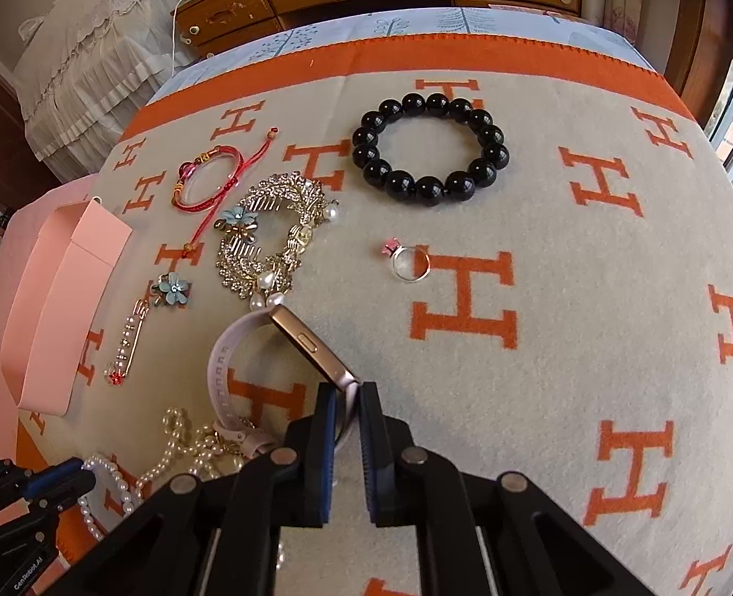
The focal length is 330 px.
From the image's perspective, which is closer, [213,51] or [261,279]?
[261,279]

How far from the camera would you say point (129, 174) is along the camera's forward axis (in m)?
0.260

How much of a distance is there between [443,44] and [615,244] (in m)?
0.223

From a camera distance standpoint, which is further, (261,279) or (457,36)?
(457,36)

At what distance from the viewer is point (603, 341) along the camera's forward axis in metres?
0.113

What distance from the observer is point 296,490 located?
2.75 inches

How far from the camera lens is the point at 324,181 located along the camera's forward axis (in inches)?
7.04

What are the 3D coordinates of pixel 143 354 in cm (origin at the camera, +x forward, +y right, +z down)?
(16.5, -13.6, 3.4)

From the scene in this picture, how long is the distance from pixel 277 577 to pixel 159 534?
92 mm

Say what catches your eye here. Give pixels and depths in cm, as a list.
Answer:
- gold comb [269, 238]: 17.2 cm
- pink-banded watch [260, 360]: 14.5 cm

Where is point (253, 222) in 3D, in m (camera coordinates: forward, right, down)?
(0.175, -0.064, -0.043)

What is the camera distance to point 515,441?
10.9 cm

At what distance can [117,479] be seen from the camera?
0.444 ft

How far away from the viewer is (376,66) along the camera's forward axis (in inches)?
8.66

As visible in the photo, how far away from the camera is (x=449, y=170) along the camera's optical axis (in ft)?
0.534

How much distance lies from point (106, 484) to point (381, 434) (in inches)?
7.87

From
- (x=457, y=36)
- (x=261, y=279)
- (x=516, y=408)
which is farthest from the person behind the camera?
(x=457, y=36)

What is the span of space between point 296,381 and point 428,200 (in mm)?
104
